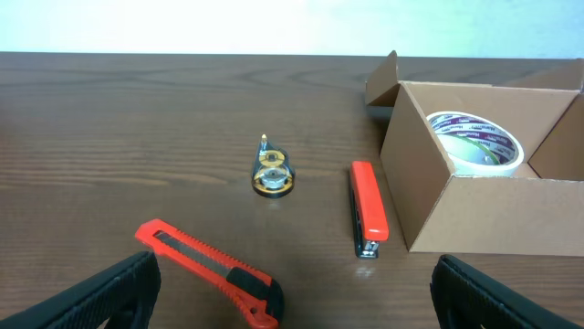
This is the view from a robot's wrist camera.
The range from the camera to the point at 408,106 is 27.5 centimetres.
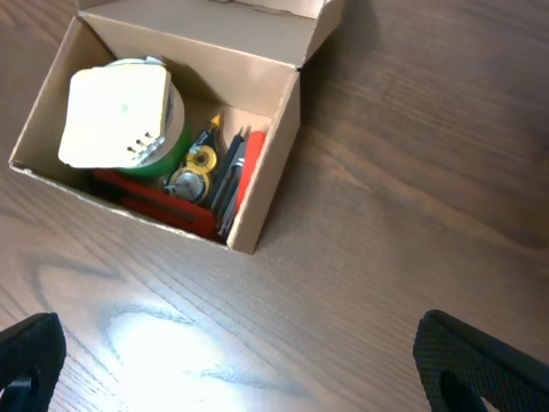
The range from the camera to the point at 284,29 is 30.1 centimetres.
